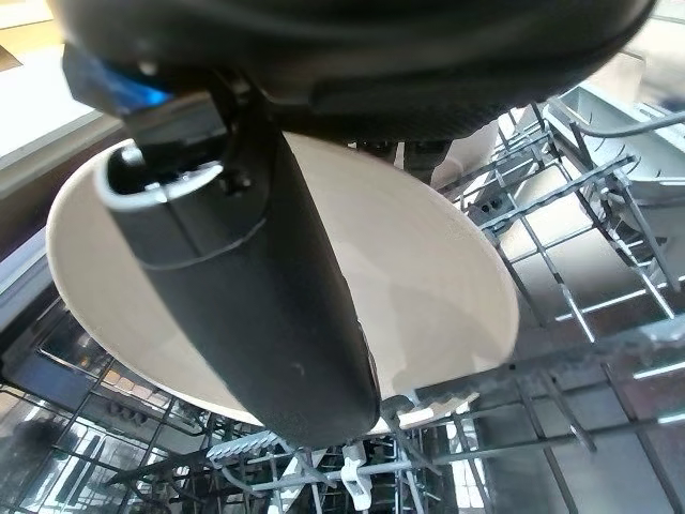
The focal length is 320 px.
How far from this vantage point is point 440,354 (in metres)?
0.161

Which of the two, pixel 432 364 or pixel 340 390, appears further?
pixel 432 364

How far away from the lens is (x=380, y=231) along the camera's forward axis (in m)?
0.112

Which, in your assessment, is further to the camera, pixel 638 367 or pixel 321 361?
pixel 638 367

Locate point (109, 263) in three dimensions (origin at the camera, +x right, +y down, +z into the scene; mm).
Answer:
(-109, -2, 151)

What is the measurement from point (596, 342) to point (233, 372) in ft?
0.441

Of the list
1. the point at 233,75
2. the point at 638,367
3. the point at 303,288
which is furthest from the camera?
the point at 638,367

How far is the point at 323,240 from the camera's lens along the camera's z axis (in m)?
0.079

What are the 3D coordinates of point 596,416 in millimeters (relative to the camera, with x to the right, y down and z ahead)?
(109, 64, 139)

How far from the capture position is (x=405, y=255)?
123 mm

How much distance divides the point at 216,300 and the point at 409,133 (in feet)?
0.184

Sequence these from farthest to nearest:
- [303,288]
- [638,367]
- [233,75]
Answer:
[638,367] > [303,288] > [233,75]

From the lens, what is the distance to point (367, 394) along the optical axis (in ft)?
0.352

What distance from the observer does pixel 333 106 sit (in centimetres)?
6.1

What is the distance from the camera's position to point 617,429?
145 mm

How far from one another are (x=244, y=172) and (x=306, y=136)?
0.026 m

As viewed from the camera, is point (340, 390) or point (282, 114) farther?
point (340, 390)

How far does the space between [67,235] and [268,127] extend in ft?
0.441

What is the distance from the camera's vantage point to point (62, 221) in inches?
5.27

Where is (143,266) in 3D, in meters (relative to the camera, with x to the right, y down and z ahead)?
(-0.038, 0.000, 0.062)

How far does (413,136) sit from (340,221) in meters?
0.044

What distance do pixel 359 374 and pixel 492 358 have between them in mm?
77

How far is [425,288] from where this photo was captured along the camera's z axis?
13.8 cm
